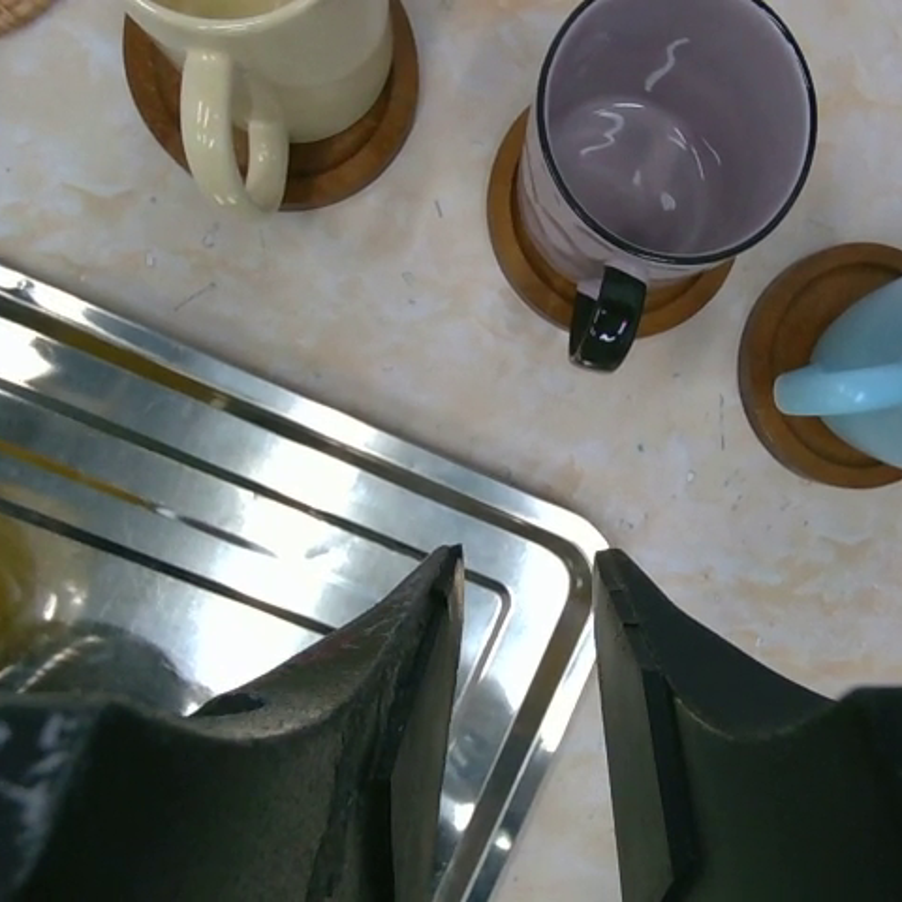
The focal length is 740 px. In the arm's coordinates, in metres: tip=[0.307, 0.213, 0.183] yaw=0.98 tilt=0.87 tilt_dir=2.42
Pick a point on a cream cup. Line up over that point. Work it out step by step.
Cream cup: pixel (267, 57)
Going straight down, the gripper lands at: (474, 502)
Gap right in the image ≈ -0.066 m
Gap up in the image ≈ 0.134 m
Image right, in the arm's axes = (cos(yaw), sin(yaw)) = (cos(0.98), sin(0.98)) = (0.557, 0.830)
Image up, in the arm's axes = (-sin(yaw), cos(yaw)) = (-0.830, 0.557)
Move = gap right × image right + gap up × image up = -0.066 × (0.557, 0.830) + 0.134 × (-0.830, 0.557) = (-0.148, 0.020) m
Goal = tip + move = (0.307, 0.213) + (-0.148, 0.020) = (0.159, 0.233) m
Distance to move = √((-0.148)² + 0.020²) = 0.149 m
Lined up already (within 0.02 m)? 0.149 ≥ 0.02, so no
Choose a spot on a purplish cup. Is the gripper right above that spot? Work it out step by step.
Purplish cup: pixel (669, 132)
Going straight down, the gripper lands at: (474, 502)
Gap right in the image ≈ 0.077 m
Gap up in the image ≈ 0.151 m
Image right, in the arm's axes = (cos(yaw), sin(yaw)) = (cos(0.98), sin(0.98)) = (0.557, 0.830)
Image up, in the arm's axes = (-sin(yaw), cos(yaw)) = (-0.830, 0.557)
Move = gap right × image right + gap up × image up = 0.077 × (0.557, 0.830) + 0.151 × (-0.830, 0.557) = (-0.082, 0.148) m
Goal = tip + move = (0.307, 0.213) + (-0.082, 0.148) = (0.225, 0.361) m
Distance to move = √((-0.082)² + 0.148²) = 0.169 m
Lined up (within 0.02 m)? 0.169 ≥ 0.02, so no
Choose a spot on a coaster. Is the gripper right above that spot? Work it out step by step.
Coaster: pixel (765, 354)
Going straight down, the gripper lands at: (474, 502)
Gap right in the image ≈ 0.125 m
Gap up in the image ≈ 0.063 m
Image right, in the arm's axes = (cos(yaw), sin(yaw)) = (cos(0.98), sin(0.98)) = (0.557, 0.830)
Image up, in the arm's axes = (-sin(yaw), cos(yaw)) = (-0.830, 0.557)
Move = gap right × image right + gap up × image up = 0.125 × (0.557, 0.830) + 0.063 × (-0.830, 0.557) = (0.017, 0.139) m
Goal = tip + move = (0.307, 0.213) + (0.017, 0.139) = (0.324, 0.352) m
Distance to move = √(0.017² + 0.139²) = 0.140 m
Lined up (within 0.02 m)? 0.140 ≥ 0.02, so no
